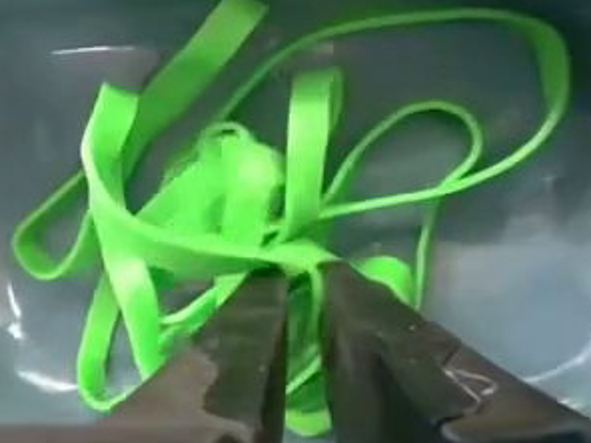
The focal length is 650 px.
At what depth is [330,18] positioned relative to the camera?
0.109 meters

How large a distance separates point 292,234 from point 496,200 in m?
0.037

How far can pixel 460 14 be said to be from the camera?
10.6 cm

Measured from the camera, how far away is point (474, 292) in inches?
4.93

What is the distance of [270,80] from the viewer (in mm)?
115

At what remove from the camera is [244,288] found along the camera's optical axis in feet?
0.310

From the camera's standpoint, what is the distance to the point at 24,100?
0.121 m

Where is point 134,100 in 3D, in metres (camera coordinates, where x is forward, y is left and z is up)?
(0.114, 0.029, 0.022)

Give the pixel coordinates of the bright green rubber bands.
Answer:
(258, 190)

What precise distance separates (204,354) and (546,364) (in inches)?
3.14

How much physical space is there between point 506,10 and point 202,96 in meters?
0.053

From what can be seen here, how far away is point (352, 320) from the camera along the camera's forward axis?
0.274 feet

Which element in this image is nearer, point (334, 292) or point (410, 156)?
point (334, 292)

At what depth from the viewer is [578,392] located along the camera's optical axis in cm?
12.5

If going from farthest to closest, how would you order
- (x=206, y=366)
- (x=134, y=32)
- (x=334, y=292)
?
1. (x=134, y=32)
2. (x=334, y=292)
3. (x=206, y=366)

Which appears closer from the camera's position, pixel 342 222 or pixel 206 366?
pixel 206 366

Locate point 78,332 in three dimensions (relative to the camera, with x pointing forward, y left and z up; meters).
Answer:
(0.137, 0.047, -0.024)

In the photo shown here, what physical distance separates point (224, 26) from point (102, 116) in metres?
0.028
